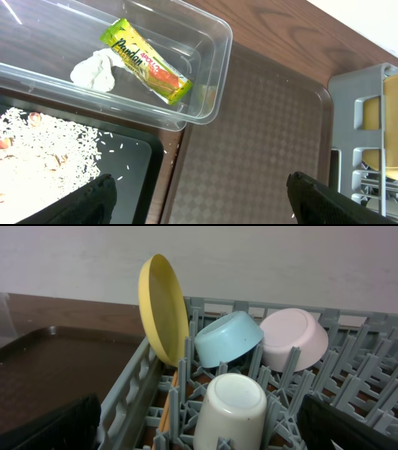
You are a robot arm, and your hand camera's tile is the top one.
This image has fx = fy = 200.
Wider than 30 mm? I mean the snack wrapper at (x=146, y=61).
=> Yes
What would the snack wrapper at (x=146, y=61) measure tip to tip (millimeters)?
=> Approximately 136 mm
